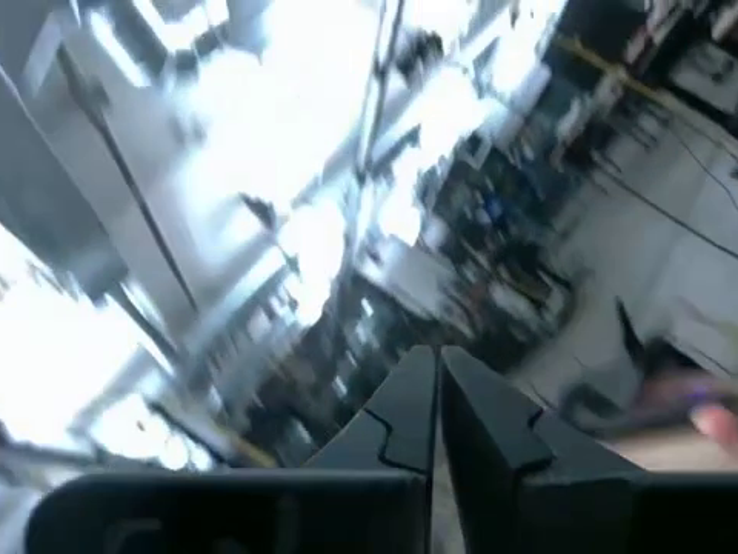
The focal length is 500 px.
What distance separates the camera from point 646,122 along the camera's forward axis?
4.17 meters

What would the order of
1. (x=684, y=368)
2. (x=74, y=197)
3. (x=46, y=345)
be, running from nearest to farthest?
1. (x=684, y=368)
2. (x=74, y=197)
3. (x=46, y=345)

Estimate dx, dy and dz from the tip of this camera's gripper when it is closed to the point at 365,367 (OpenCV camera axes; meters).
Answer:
(-0.046, 0.839, 4.665)

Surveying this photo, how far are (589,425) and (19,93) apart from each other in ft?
7.83

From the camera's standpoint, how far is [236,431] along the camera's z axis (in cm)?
464.2

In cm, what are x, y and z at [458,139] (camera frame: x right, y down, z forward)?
(83.9, -127.4, 459.6)

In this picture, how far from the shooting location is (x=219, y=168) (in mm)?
3273

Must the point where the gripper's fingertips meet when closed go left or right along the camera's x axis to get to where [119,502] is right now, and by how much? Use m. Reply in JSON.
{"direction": "left", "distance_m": 0.034}

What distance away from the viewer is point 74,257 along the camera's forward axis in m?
2.76

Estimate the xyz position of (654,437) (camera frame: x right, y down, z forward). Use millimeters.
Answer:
(317, 178, 532)

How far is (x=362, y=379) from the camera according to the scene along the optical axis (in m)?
4.77

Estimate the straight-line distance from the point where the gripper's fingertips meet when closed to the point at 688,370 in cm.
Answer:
121.8

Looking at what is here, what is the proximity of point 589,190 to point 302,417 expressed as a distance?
336.3cm

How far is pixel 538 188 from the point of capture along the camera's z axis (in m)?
4.49

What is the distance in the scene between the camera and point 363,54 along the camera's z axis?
350.2 cm

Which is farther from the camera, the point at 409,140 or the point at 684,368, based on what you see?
the point at 409,140

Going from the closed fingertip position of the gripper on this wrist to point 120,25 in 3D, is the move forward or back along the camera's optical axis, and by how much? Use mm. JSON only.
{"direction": "forward", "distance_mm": 2163}

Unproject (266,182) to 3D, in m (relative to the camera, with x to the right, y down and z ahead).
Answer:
(-0.732, -0.682, 3.654)

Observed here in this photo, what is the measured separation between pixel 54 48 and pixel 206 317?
2383mm

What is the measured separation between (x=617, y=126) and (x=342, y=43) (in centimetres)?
256.3

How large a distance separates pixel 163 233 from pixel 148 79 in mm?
1062

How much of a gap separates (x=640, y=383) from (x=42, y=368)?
3187mm

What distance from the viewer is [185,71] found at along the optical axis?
2632 mm

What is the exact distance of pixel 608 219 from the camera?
436.8 centimetres

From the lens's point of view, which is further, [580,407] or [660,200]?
[660,200]

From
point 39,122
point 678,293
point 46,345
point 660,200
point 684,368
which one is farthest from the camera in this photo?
point 660,200
